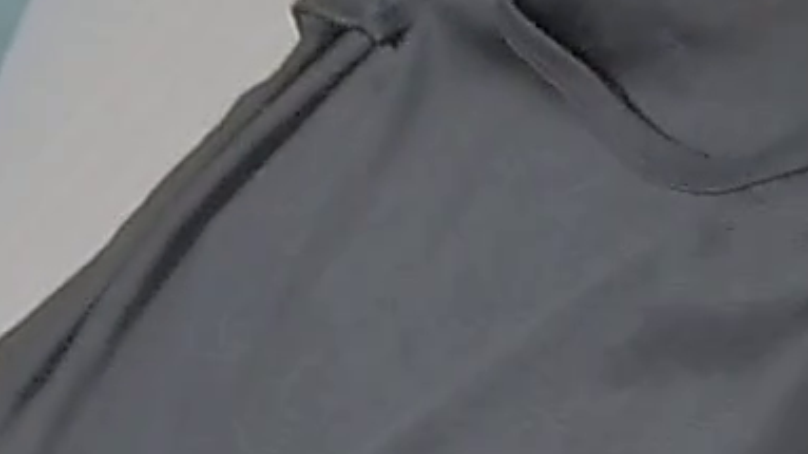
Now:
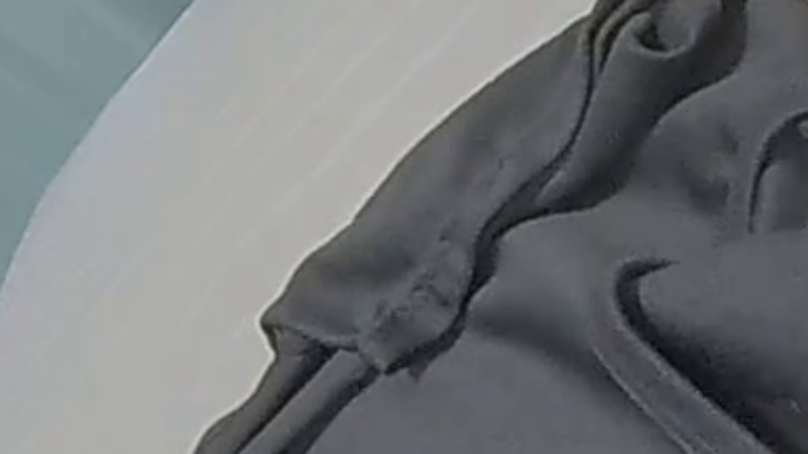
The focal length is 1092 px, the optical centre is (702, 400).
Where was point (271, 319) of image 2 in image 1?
[299, 7]
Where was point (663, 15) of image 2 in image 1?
out of view
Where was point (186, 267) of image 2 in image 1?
out of view
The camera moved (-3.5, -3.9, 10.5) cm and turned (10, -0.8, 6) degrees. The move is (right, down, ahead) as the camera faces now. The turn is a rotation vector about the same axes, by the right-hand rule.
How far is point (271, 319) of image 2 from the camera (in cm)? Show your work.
Match in image 1: (299, 7)
Lens distortion: too large to triangulate
Depth by eye ≈ 32.1 cm
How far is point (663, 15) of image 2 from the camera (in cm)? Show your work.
Match in image 1: out of view, so can't triangulate
Depth by eye ≈ 25.6 cm
